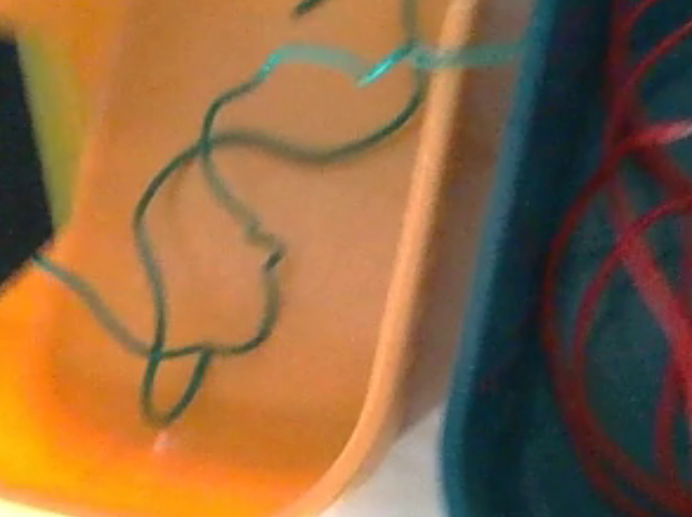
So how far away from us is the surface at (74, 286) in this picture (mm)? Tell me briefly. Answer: Roughly 322 mm.
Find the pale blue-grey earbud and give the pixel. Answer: I don't see a pale blue-grey earbud.
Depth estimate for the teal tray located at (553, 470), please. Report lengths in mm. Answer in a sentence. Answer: I'd estimate 268 mm.
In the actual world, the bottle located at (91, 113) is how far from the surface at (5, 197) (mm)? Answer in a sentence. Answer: The camera can't see the bottle from here.
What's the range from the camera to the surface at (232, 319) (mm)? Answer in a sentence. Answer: I'd estimate 308 mm.
